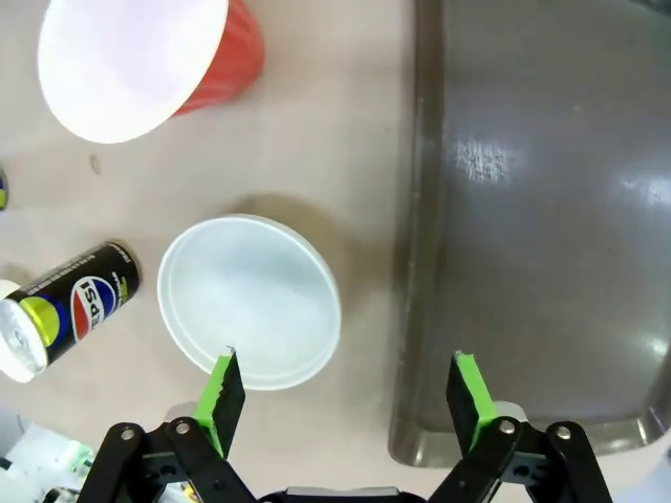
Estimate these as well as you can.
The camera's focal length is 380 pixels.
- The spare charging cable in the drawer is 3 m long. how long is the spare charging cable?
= The spare charging cable is 3 m long.
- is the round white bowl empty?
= Yes, the white bowl looks empty.
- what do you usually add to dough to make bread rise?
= Yeast
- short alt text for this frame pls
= Gripper over a table with tableware
- Which one's nearer, the point at [242, 30] or the grey-blue bowl @ [250, 300]?
= point at [242, 30]
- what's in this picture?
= A gripper with green-tipped fingers is over a light tabletop holding a white bowl, a red container with a white inside, a Pepsi can and a dark metal tray.
